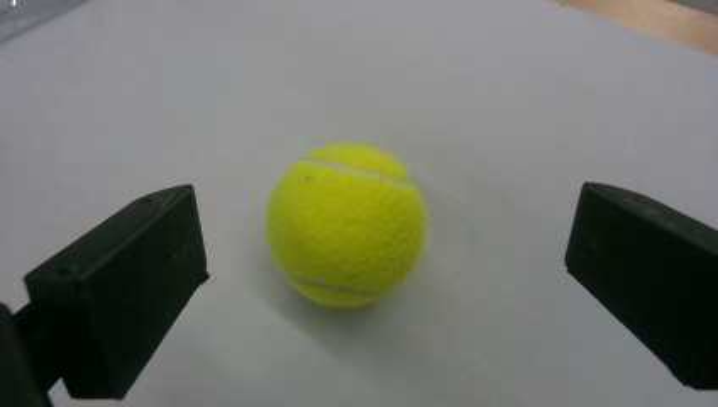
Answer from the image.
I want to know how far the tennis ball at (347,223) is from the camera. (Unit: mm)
127
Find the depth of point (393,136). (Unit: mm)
226
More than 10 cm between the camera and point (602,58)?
yes
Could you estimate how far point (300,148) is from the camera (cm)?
22
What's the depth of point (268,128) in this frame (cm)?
23
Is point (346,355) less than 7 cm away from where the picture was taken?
no
